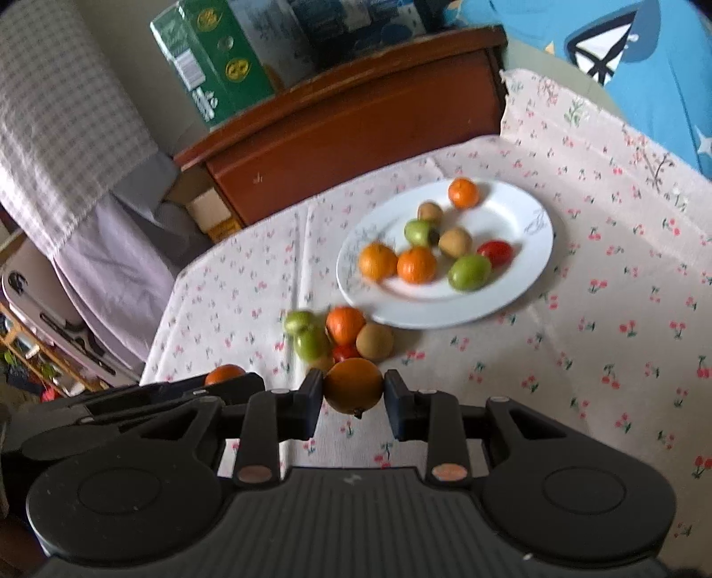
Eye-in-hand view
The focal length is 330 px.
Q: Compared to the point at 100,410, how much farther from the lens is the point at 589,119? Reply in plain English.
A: 8.0 centimetres behind.
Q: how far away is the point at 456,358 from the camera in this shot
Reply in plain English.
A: I'd estimate 22.0 centimetres.
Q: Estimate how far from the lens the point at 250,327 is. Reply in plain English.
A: Close to 34.0 centimetres.
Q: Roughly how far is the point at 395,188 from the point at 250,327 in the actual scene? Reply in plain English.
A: I get 25.2 centimetres.
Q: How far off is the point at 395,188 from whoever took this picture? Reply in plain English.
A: The depth is 41.5 centimetres.
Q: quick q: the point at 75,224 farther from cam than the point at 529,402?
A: yes
